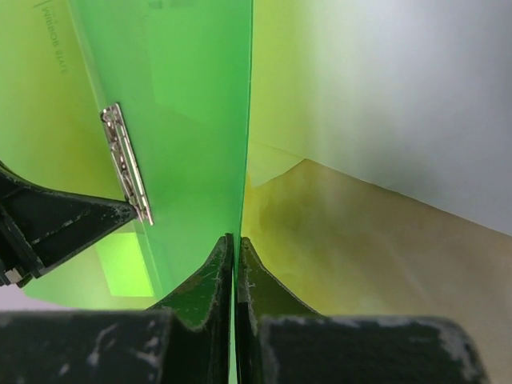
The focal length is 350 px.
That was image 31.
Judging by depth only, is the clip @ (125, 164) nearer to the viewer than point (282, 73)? no
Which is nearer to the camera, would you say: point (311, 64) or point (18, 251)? point (311, 64)
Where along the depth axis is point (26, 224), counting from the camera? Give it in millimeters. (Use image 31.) 249 mm
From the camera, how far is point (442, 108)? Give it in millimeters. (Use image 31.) 82 mm
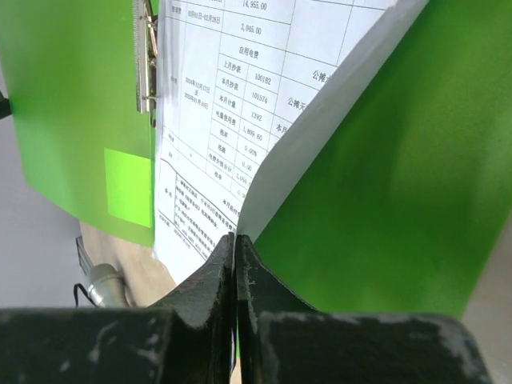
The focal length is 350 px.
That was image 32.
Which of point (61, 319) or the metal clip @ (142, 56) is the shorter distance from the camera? point (61, 319)
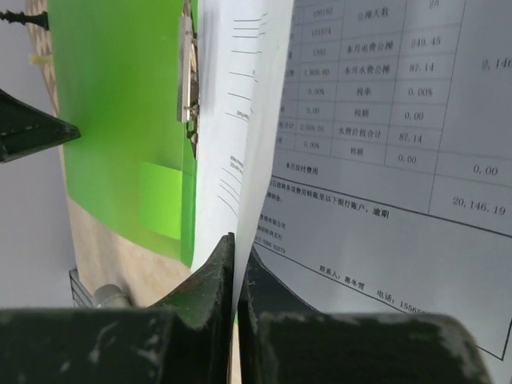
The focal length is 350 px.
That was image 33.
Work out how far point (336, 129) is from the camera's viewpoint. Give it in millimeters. 181 mm
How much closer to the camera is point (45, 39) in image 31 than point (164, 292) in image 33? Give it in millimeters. 114 mm
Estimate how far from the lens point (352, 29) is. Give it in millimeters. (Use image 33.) 166 mm
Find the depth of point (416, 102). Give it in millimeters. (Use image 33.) 149 mm
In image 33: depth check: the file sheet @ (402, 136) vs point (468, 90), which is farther the file sheet @ (402, 136)
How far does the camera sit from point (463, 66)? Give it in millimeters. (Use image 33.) 135 mm
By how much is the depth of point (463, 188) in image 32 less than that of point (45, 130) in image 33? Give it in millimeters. 251 mm
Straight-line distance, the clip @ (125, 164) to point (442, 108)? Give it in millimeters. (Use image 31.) 256 mm
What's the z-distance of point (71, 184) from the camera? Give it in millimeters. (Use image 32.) 364 mm
